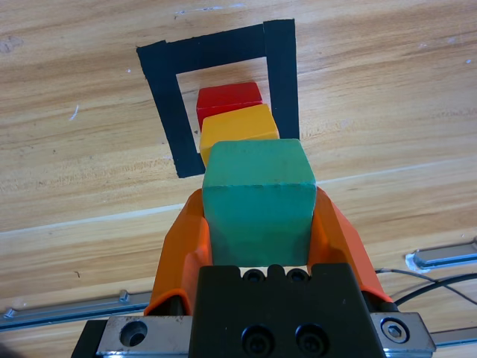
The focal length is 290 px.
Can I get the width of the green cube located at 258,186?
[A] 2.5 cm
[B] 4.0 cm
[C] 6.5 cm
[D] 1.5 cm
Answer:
[B] 4.0 cm
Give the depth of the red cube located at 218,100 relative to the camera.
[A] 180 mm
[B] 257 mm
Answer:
[A] 180 mm
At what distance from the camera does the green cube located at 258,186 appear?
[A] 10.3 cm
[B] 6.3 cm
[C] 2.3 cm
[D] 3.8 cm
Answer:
[A] 10.3 cm
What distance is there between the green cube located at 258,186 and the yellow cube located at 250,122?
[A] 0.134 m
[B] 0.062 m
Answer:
[B] 0.062 m
